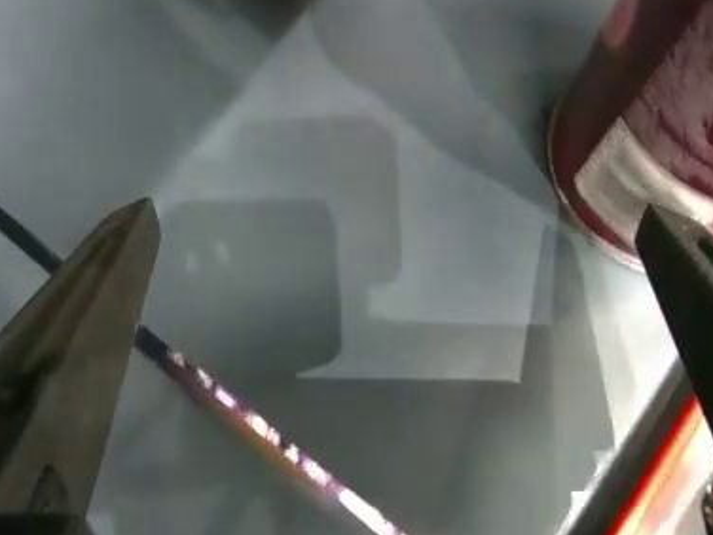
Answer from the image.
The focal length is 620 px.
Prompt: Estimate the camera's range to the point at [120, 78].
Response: 18.9cm

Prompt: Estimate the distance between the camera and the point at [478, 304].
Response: 16.3cm

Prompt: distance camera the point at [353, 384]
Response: 16.0cm

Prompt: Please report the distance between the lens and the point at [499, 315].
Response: 16.1cm

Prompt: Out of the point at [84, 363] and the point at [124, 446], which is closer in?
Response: the point at [84, 363]

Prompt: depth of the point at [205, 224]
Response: 17.5cm

